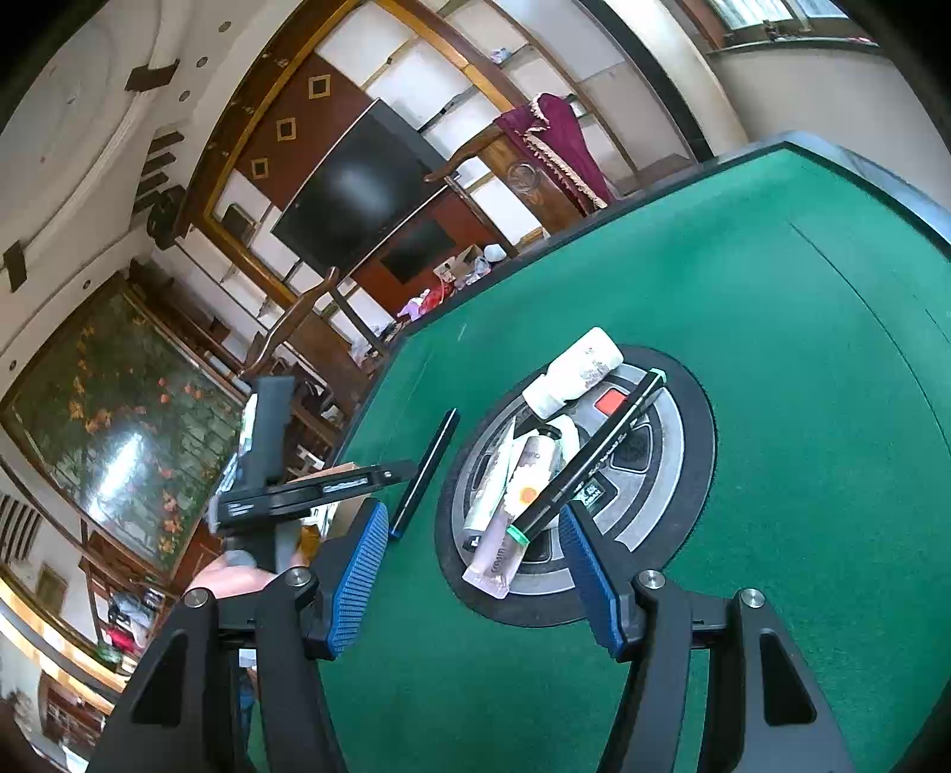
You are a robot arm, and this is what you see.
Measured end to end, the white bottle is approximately 8.1 cm.
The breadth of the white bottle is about 3.3 cm.
